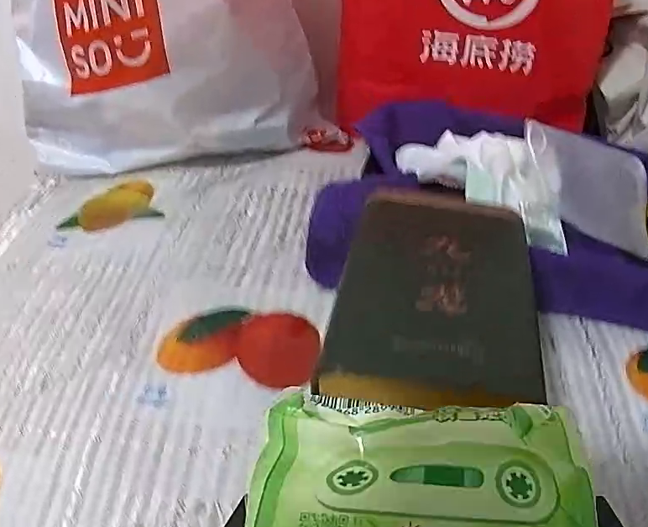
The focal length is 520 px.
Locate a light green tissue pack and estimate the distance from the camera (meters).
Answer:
(425,510), 0.084 meters

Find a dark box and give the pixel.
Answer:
(433, 308)

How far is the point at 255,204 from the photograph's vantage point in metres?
0.361

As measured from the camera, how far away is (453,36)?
0.393 metres

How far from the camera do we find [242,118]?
385 mm

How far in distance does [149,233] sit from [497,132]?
0.288 metres

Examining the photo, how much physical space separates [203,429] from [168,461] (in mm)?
21

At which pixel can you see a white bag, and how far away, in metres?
(156,23), 0.310 metres

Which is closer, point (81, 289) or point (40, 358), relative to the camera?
point (40, 358)

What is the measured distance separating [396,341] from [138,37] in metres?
0.282

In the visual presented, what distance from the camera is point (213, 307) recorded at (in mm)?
276

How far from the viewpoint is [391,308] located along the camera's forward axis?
18.2 cm

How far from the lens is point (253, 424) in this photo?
0.708 ft

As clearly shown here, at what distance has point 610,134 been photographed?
45.5 centimetres

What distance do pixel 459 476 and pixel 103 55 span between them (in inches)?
14.03

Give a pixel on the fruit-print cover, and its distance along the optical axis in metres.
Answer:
(39, 392), 0.231 metres

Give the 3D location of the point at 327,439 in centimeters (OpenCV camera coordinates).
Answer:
(0.0, 3.5, 9.9)

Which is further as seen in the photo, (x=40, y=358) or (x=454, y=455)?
(x=40, y=358)

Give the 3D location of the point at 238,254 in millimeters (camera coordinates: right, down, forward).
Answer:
(-52, -7, 315)

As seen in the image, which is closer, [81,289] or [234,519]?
[234,519]

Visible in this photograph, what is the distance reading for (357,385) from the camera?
162 millimetres

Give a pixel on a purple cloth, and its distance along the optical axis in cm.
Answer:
[609,283], 25.1 cm
